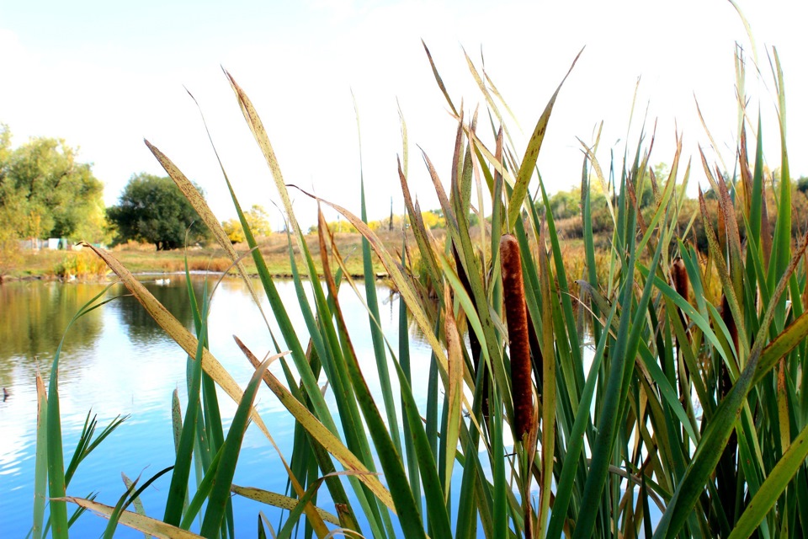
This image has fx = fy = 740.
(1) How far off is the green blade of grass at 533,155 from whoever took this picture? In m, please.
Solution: 0.627
